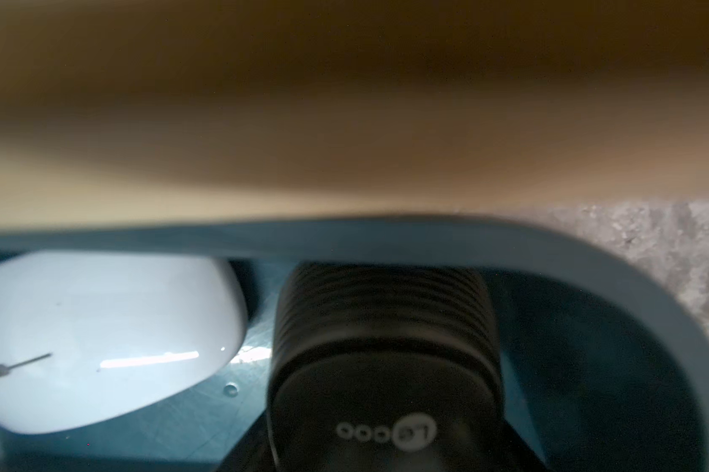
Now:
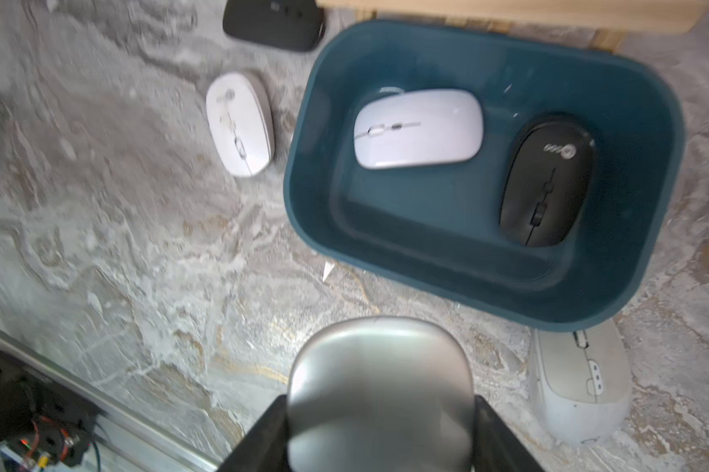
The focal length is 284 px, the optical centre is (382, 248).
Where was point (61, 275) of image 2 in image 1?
out of view
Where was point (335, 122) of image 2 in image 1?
out of view
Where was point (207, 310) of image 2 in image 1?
out of view
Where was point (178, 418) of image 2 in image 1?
out of view
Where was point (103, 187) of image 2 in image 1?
out of view
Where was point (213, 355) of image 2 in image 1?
out of view
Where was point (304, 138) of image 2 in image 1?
out of view
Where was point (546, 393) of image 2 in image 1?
out of view
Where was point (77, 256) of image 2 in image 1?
out of view
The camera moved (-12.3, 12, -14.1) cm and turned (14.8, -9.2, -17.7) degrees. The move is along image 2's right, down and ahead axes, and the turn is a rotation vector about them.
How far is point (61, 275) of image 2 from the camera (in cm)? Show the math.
Match in image 1: out of view, so can't triangulate
Depth: about 35.1 cm
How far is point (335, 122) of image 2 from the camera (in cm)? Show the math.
Match in image 1: out of view, so can't triangulate
Depth: about 24.9 cm
